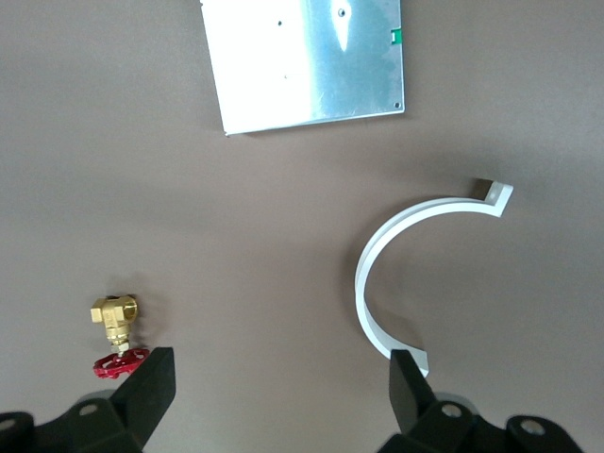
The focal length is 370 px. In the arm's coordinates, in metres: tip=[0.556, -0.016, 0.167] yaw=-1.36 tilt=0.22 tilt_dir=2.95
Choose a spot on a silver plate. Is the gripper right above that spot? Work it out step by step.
Silver plate: at (308, 61)
Spot straight below the gripper: (309, 244)
Error right in the image ≈ 0.005 m
Error up in the image ≈ 0.145 m
Image right, in the arm's axes = (cos(yaw), sin(yaw)) = (cos(-1.36), sin(-1.36)) = (0.209, -0.978)
Image up, in the arm's axes = (-sin(yaw), cos(yaw)) = (0.978, 0.209)
Move = error right × image right + error up × image up = 0.005 × (0.209, -0.978) + 0.145 × (0.978, 0.209) = (0.143, 0.025) m
Goal = tip + move = (0.556, -0.016) + (0.143, 0.025) = (0.699, 0.009) m
Length of the move = √(0.143² + 0.025²) = 0.145 m
Lined up (within 0.02 m)? 0.145 ≥ 0.02, so no
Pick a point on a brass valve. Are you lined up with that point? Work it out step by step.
Brass valve: at (114, 329)
Spot straight below the gripper: (309, 244)
Error right in the image ≈ -0.189 m
Error up in the image ≈ -0.082 m
Image right, in the arm's axes = (cos(yaw), sin(yaw)) = (cos(-1.36), sin(-1.36)) = (0.209, -0.978)
Image up, in the arm's axes = (-sin(yaw), cos(yaw)) = (0.978, 0.209)
Move = error right × image right + error up × image up = -0.189 × (0.209, -0.978) + (-0.082) × (0.978, 0.209) = (-0.120, 0.168) m
Goal = tip + move = (0.556, -0.016) + (-0.120, 0.168) = (0.436, 0.152) m
Length of the move = √((-0.120)² + 0.168²) = 0.206 m
Lined up (within 0.02 m)? 0.206 ≥ 0.02, so no
